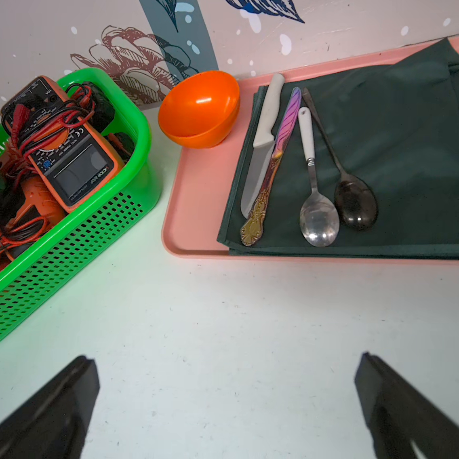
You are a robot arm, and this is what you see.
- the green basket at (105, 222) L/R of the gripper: Left.
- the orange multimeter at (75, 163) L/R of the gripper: Left.
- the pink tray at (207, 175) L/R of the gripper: Left.
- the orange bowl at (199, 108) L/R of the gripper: Left.
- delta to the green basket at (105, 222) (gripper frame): Left: 14.0 cm, then down: 6.2 cm, then forward: 21.5 cm.
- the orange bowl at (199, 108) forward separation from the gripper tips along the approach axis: 34.1 cm.
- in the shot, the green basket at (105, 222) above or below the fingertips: Above.
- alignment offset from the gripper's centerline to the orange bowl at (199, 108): Left: 3.7 cm, then up: 4.1 cm.
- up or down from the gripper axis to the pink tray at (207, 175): Down.
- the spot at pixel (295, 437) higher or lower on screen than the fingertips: Lower.
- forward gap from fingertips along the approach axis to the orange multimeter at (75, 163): 23.8 cm.
